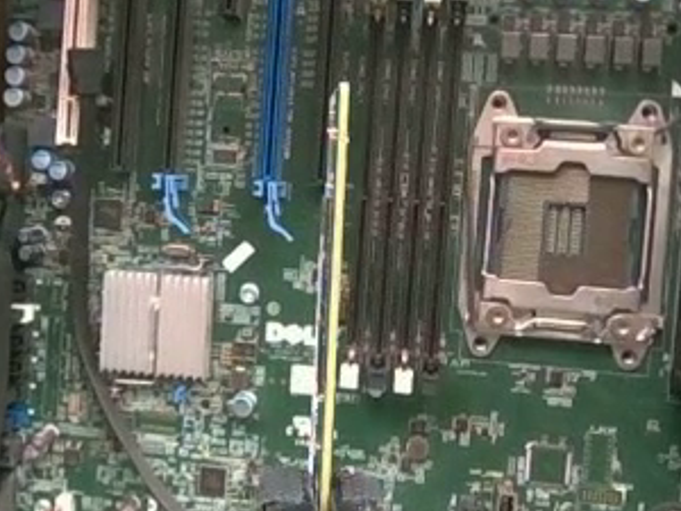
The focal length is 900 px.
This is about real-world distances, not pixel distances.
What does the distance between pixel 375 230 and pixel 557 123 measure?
0.081m

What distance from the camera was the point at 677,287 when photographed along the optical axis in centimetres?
35.3

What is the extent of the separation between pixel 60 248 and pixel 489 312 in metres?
0.177

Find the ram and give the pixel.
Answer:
(334, 314)

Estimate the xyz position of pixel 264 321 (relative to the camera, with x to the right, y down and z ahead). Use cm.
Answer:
(-3.1, 2.7, 36.6)

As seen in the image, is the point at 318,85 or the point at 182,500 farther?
the point at 182,500

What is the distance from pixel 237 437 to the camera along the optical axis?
1.213 feet

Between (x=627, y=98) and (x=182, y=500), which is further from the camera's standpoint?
(x=182, y=500)

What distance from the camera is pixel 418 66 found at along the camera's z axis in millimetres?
353

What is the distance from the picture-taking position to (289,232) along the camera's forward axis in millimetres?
362

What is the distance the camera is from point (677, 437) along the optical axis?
14.15 inches

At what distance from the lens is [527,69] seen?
352 millimetres

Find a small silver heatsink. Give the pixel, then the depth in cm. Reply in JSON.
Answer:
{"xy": [155, 323], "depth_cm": 36.1}

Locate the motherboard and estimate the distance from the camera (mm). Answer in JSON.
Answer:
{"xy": [219, 107], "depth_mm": 361}

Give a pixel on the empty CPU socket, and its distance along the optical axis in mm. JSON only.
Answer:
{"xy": [564, 223], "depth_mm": 353}

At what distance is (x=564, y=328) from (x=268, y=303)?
11.5cm

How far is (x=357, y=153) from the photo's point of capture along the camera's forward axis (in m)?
0.357

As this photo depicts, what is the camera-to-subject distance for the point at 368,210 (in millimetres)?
357

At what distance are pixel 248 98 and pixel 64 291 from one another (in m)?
0.112

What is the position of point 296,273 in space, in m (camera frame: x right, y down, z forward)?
(-0.018, 0.007, 0.364)
